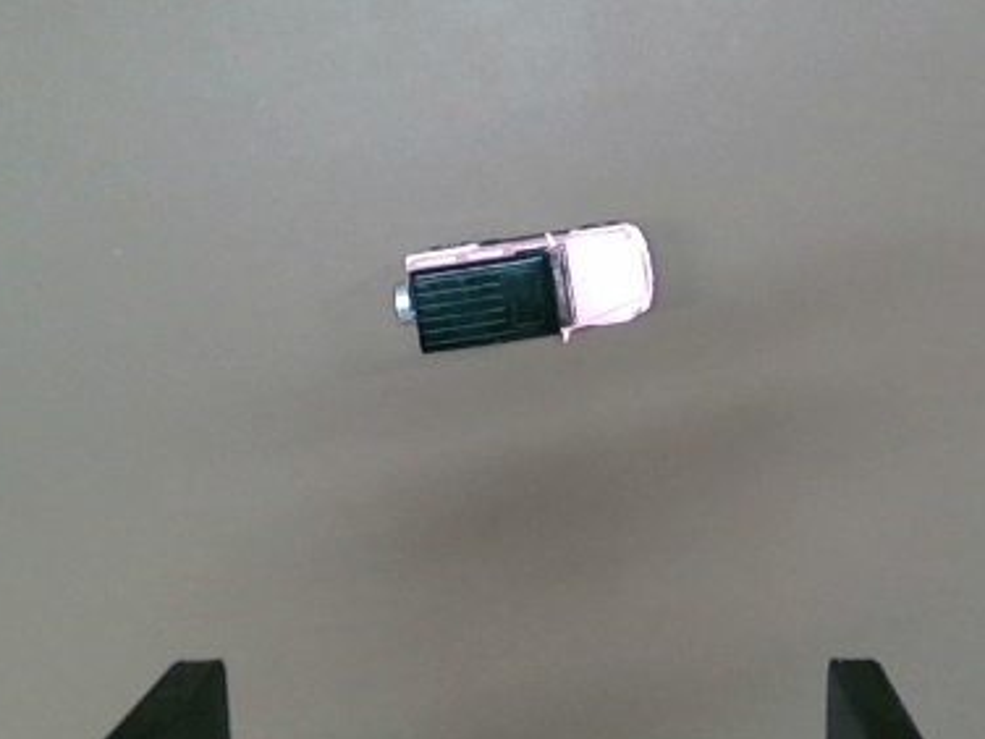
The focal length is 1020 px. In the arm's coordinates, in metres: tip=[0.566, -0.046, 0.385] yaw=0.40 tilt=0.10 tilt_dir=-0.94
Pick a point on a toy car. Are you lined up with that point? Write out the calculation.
Toy car: pixel (577, 279)
Spot straight below the gripper: (558, 293)
Error right in the image ≈ 0.009 m
Error up in the image ≈ 0.004 m
Image right, in the arm's axes = (cos(yaw), sin(yaw)) = (cos(0.40), sin(0.40)) = (0.921, 0.389)
Image up, in the arm's axes = (-sin(yaw), cos(yaw)) = (-0.389, 0.921)
Move = error right × image right + error up × image up = 0.009 × (0.921, 0.389) + 0.004 × (-0.389, 0.921) = (0.007, 0.007) m
Goal = tip + move = (0.566, -0.046) + (0.007, 0.007) = (0.573, -0.039) m
Length of the move = √(0.007² + 0.007²) = 0.010 m
Lined up (within 0.02 m)? 0.010 < 0.02, so yes
